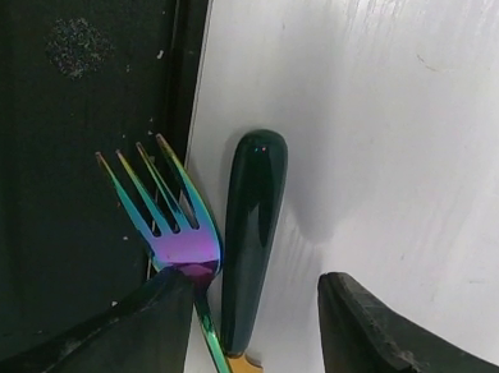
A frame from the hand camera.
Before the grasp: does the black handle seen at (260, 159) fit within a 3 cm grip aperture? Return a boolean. true
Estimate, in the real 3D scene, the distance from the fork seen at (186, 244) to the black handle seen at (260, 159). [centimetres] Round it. around 4 cm
